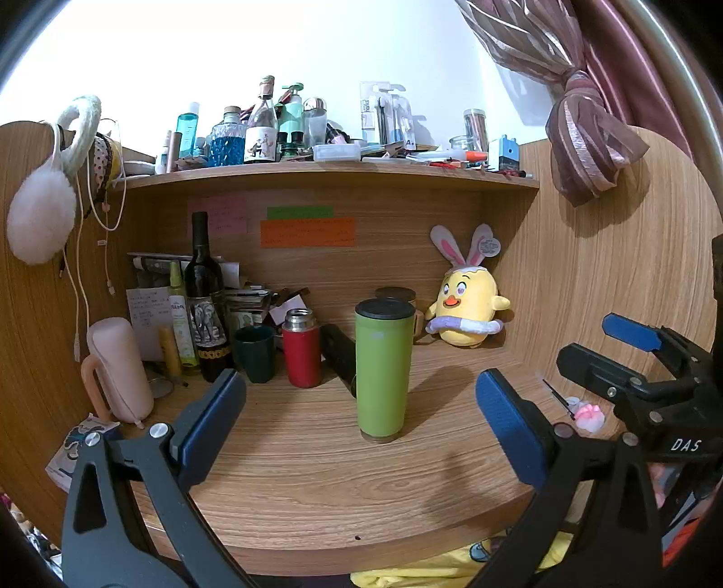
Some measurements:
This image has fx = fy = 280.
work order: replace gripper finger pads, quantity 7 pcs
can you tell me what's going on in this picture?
a robot gripper with blue pads reaches toward a curved wooden desk holding a green tumbler, a red flask, a dark bottle and a plush toy, with a crowded shelf above.
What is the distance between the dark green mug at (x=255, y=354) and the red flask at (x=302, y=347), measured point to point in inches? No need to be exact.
About 3 inches
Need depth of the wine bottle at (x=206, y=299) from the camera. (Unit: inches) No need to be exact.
About 16 inches
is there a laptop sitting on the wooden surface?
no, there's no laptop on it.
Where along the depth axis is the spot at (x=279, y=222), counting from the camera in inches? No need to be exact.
About 23 inches
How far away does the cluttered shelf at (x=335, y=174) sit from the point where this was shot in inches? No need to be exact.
About 16 inches
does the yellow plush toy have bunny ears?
yes, it has pink and white bunny ears.
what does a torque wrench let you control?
it lets you control how tightly a bolt or nut is fastened.
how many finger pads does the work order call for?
7 pcs
